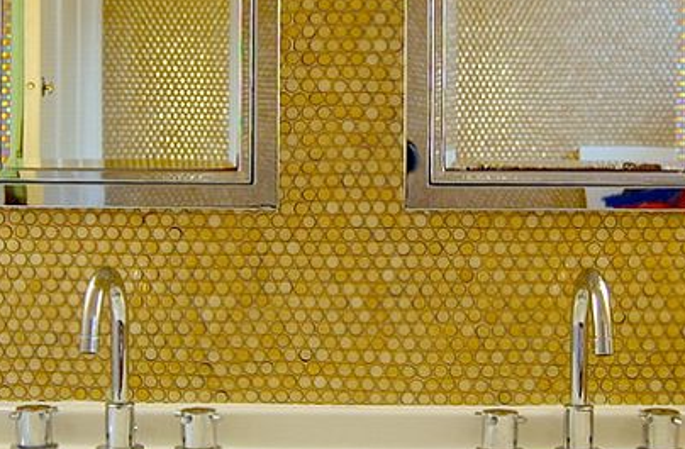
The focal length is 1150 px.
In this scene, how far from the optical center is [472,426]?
1.58m

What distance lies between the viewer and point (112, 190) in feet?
5.16

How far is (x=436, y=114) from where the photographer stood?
1564 mm

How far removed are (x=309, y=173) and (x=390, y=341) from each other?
0.84 feet

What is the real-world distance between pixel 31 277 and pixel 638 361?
0.84 meters

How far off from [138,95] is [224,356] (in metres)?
0.38

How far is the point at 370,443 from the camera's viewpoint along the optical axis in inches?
62.1

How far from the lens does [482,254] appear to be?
5.18ft

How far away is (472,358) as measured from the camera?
1591 millimetres

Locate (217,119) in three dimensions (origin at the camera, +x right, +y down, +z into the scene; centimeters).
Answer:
(-17, -14, 157)

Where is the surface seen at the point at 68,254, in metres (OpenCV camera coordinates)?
(-0.38, 0.04, 1.59)

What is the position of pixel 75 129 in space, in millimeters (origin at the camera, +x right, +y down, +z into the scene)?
(-369, -131, 1574)

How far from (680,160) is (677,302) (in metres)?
0.19

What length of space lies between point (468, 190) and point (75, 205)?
0.54 m

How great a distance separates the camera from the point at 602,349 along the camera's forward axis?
1.41 metres

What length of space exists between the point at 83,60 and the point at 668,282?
33.8 inches

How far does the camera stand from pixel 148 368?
5.23 feet

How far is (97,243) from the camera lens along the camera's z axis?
5.20ft
